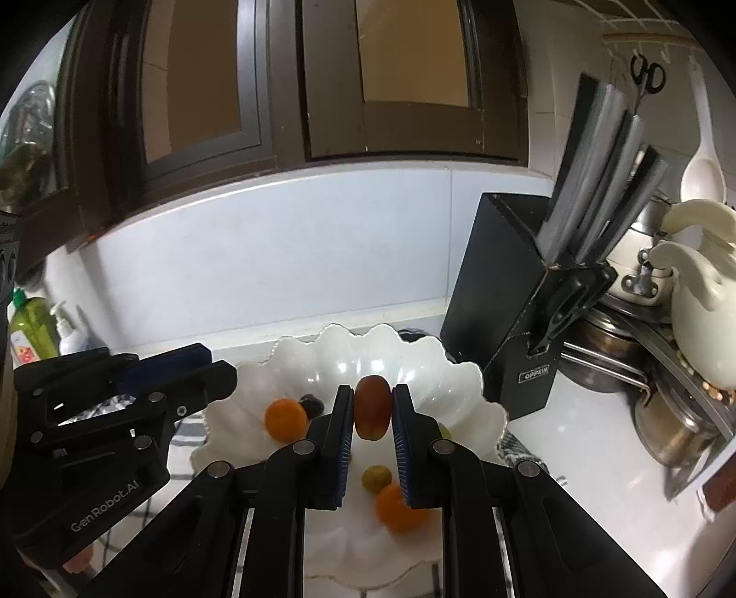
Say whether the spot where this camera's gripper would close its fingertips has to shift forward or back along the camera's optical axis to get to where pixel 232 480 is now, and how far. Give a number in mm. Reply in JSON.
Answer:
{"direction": "back", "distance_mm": 67}

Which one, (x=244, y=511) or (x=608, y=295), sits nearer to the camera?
(x=244, y=511)

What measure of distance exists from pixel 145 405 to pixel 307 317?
0.310 metres

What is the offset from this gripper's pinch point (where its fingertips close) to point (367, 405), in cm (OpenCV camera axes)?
(-0.3, 0.1, -1.4)

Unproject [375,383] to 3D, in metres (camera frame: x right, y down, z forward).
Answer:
(0.001, 0.029, 0.121)

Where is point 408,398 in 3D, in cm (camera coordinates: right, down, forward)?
(1.4, 3.2, 10.8)

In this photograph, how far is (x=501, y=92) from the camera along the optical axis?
308 millimetres

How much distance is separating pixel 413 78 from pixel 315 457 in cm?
45.4

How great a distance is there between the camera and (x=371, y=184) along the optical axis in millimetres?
308

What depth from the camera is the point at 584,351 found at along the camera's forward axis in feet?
0.882

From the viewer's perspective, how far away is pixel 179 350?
126mm

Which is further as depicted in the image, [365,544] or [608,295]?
[608,295]

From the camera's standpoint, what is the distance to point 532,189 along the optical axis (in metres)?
0.341

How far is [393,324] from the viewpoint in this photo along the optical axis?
0.397m

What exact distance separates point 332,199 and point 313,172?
4.6cm

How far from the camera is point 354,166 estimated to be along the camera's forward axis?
1.057ft

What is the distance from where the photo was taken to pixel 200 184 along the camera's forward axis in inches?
13.66

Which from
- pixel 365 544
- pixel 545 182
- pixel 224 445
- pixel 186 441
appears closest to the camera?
pixel 365 544

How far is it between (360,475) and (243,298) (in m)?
0.263

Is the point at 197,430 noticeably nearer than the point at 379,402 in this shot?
No

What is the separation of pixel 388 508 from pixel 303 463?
161mm

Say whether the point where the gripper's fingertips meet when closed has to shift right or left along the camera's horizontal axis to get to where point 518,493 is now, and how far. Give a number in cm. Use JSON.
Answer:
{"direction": "right", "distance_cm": 3.8}

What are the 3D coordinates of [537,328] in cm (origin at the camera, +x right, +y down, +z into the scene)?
(14.6, 1.1, 22.0)

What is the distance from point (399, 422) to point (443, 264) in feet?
1.054

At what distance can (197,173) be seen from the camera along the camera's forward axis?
36.0 centimetres

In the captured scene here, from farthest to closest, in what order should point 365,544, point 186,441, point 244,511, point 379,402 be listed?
point 186,441 → point 365,544 → point 379,402 → point 244,511

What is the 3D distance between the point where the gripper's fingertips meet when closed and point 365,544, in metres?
0.158
